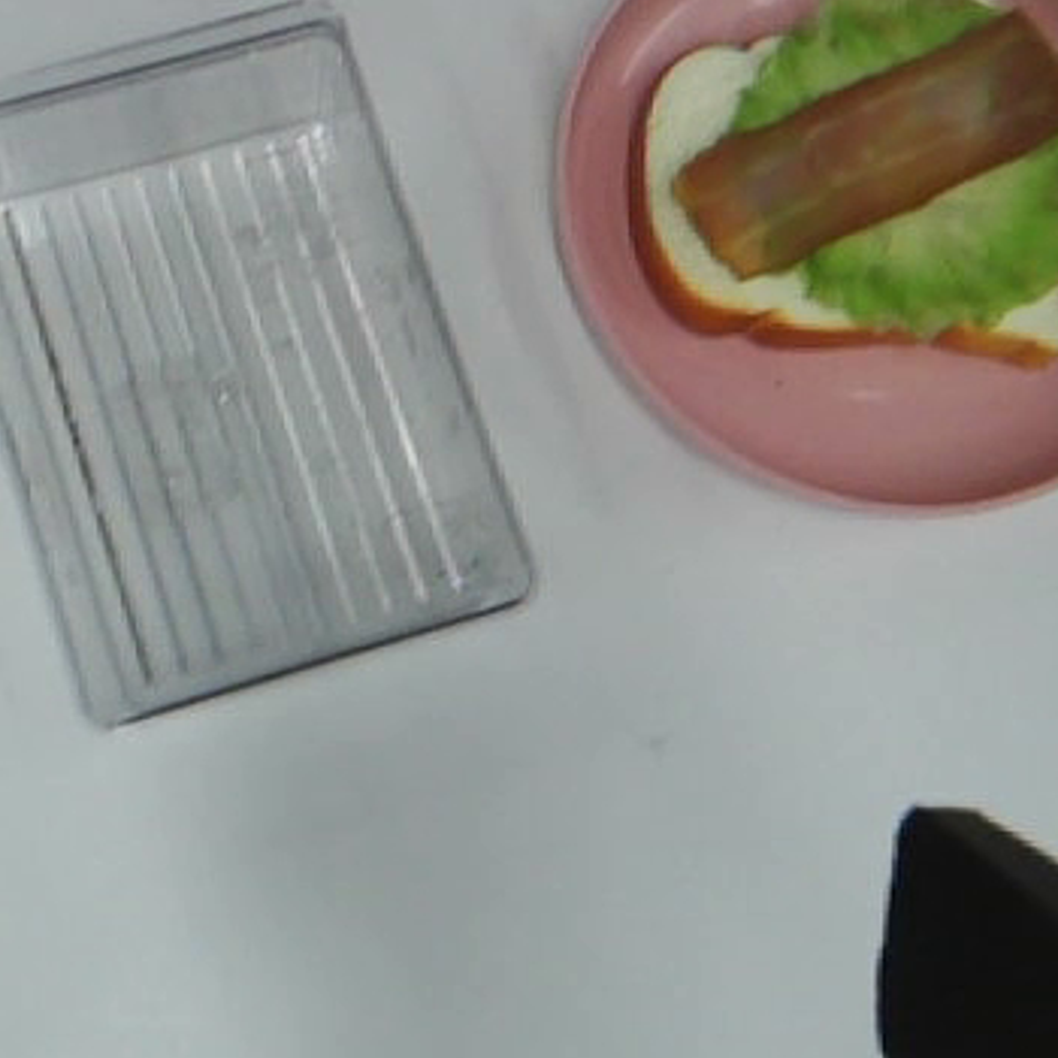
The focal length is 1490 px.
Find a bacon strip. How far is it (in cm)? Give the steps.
Location: (878, 146)
Endpoints: (848, 85), (906, 206)
Apparent size = √((906 - 848)² + (206 - 85)²) = 134 px
True size ≈ 4.1 cm
Depth = focal length · true size / apparent size = 1490 · 4.1 / 134 = 45.6 cm
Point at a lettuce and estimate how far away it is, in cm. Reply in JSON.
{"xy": [965, 258], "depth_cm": 46.2}
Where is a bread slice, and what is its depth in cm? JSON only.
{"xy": [696, 98], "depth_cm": 47.4}
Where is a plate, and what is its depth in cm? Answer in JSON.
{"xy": [911, 424], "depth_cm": 47.6}
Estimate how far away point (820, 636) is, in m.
0.47
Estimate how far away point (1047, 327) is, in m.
0.46
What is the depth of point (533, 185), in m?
0.49
